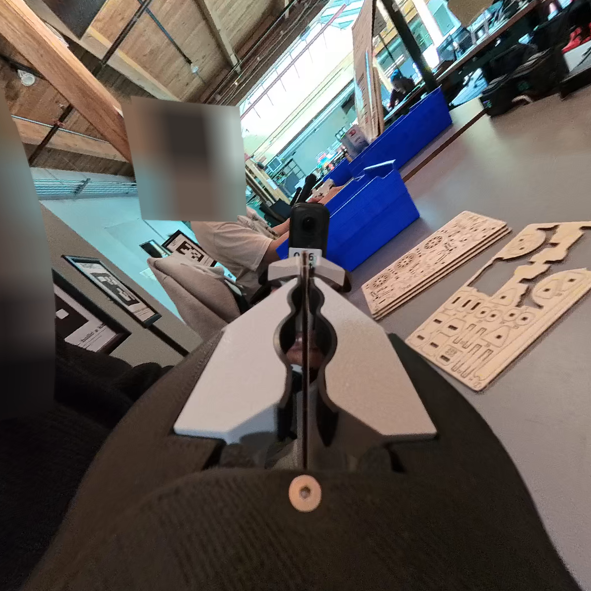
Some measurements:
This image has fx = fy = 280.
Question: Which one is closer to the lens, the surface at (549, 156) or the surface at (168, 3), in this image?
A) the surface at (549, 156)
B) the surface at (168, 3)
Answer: A

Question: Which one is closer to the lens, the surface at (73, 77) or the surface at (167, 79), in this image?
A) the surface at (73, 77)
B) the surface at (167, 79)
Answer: A

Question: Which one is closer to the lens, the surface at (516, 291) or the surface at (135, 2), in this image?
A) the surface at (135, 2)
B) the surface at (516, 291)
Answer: B

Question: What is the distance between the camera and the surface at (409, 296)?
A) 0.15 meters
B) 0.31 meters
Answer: B

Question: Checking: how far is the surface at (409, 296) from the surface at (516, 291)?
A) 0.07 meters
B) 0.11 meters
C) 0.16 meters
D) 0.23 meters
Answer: B

